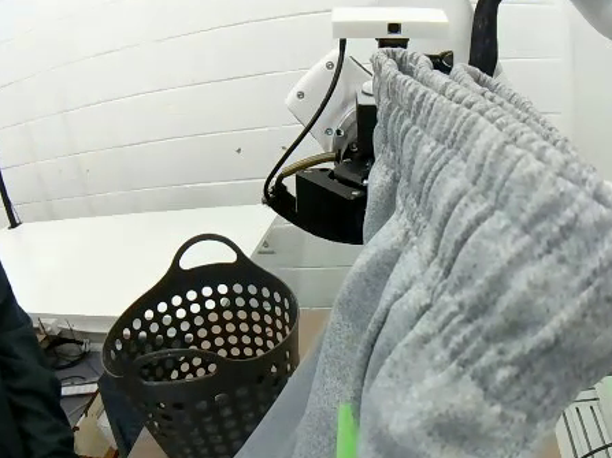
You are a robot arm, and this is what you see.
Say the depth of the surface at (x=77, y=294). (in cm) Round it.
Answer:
About 107 centimetres.
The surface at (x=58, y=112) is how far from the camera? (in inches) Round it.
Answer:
About 71 inches.
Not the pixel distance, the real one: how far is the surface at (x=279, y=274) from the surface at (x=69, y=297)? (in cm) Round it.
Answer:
About 107 centimetres.
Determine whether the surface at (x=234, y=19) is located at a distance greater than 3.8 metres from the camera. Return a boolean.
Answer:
False
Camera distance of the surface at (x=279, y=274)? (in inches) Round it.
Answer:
About 80 inches.
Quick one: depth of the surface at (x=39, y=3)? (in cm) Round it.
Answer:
About 164 centimetres.
